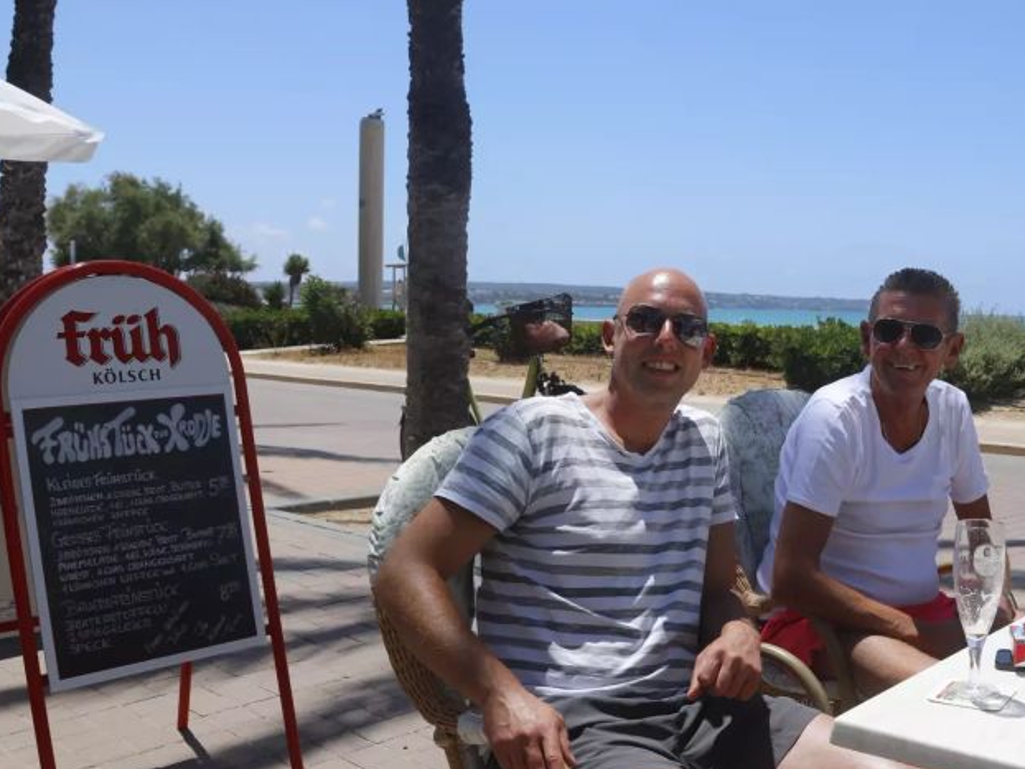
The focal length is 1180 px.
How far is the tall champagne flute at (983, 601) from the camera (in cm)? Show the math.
Edge pixels: (980, 518), (980, 707)
Physical size ≈ 36.0 cm
Size in the image = 707 − 518 = 189 px
Distance = focal length × physical size / size in the image = 1180 × 36.0 / 189 = 224.8 cm
